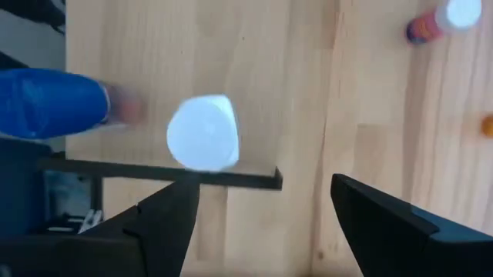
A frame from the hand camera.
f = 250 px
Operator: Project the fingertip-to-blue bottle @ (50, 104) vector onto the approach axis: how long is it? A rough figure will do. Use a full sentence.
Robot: The forward offset of the blue bottle @ (50, 104) from the gripper's fingertips along the gripper's axis is 4 cm.
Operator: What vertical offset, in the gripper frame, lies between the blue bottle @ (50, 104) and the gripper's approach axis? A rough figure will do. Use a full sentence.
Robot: Relative to where the jaws point in the wrist view, the blue bottle @ (50, 104) is 3 cm up.
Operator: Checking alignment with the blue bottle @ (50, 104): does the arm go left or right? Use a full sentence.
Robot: Compared with the jaws, the blue bottle @ (50, 104) is off to the left.
